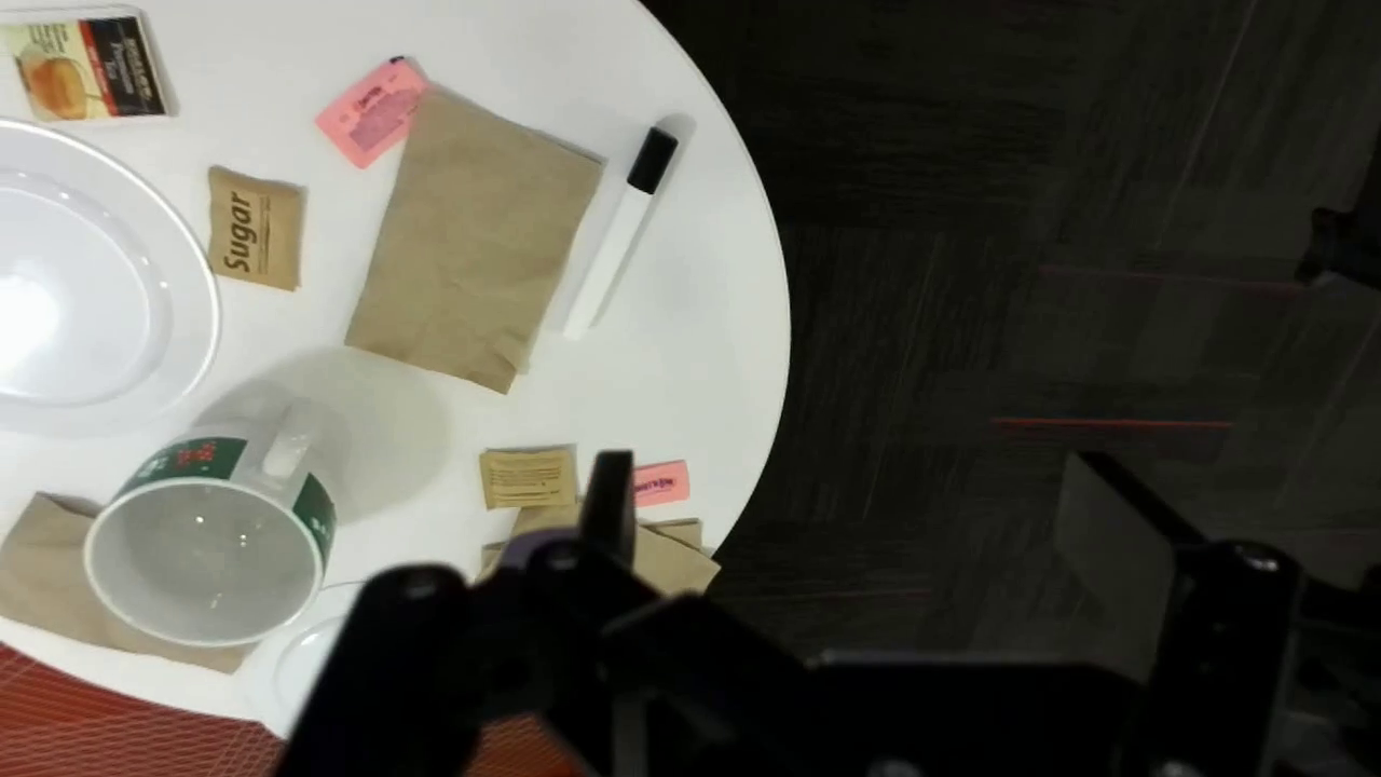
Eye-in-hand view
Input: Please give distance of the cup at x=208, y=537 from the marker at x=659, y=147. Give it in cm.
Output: About 39 cm.
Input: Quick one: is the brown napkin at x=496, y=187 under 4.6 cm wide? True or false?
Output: False.
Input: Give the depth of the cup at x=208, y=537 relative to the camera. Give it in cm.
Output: About 52 cm.
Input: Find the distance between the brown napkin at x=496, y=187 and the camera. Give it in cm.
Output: About 47 cm.
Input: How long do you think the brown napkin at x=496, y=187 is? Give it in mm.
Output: About 162 mm.
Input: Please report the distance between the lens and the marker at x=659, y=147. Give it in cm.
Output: About 46 cm.
